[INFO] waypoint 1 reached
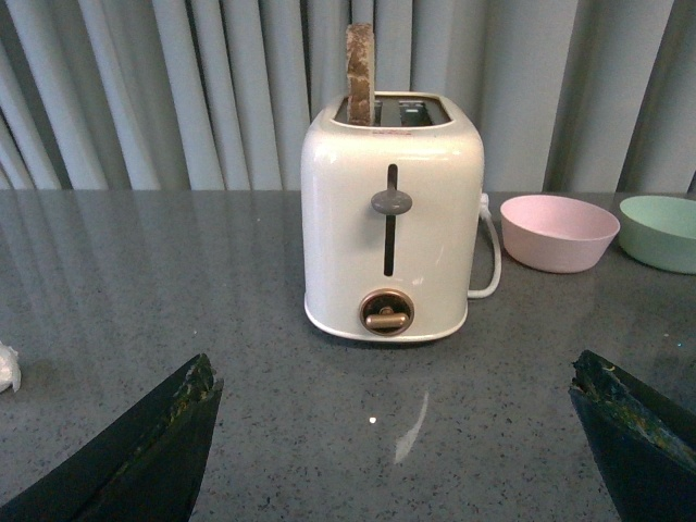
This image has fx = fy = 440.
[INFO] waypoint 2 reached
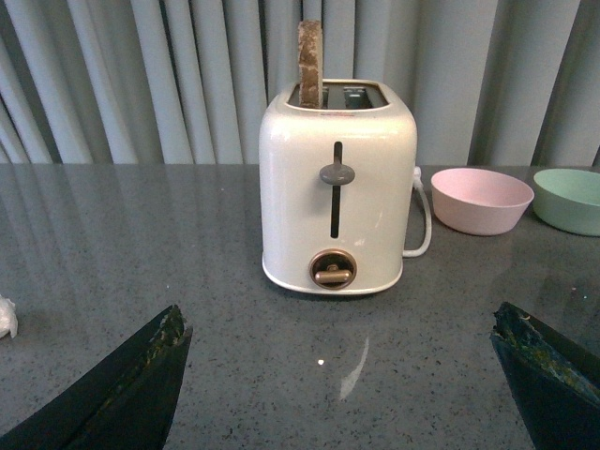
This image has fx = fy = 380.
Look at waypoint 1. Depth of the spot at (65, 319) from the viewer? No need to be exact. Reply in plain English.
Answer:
The picture puts the spot at (65, 319) at a depth of 377 millimetres.
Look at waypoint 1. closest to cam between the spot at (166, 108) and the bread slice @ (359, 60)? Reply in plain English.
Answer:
When the spot at (166, 108) and the bread slice @ (359, 60) are compared by distance to the camera, the closer is the bread slice @ (359, 60).
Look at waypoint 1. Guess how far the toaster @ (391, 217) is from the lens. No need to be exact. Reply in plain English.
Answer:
The depth at the toaster @ (391, 217) is 273 millimetres.
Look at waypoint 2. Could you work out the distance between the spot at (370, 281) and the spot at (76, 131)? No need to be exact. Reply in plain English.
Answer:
The spot at (76, 131) lies at a distance from the spot at (370, 281) of about 589 millimetres.
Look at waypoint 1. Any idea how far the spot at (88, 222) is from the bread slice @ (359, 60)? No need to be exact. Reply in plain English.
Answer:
Between the spot at (88, 222) and the bread slice @ (359, 60), the distance is 427 millimetres.
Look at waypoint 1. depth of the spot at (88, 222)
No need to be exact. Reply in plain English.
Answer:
The spot at (88, 222) has a depth from the camera of 556 millimetres.
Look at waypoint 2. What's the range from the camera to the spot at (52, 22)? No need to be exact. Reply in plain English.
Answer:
The spot at (52, 22) lies at roughly 560 millimetres from the camera.
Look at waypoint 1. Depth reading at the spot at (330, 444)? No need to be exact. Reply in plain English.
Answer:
The camera sees the spot at (330, 444) at a depth of 264 millimetres.
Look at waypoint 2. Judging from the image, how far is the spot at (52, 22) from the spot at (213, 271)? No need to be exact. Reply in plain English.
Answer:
Between the spot at (52, 22) and the spot at (213, 271), the distance is 489 millimetres.
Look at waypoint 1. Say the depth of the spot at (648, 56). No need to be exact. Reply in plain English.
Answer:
The distance between the camera and the spot at (648, 56) comes out to 545 millimetres.
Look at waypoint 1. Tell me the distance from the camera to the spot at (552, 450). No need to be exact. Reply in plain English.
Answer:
From the look of it, the spot at (552, 450) is 260 millimetres from the camera.
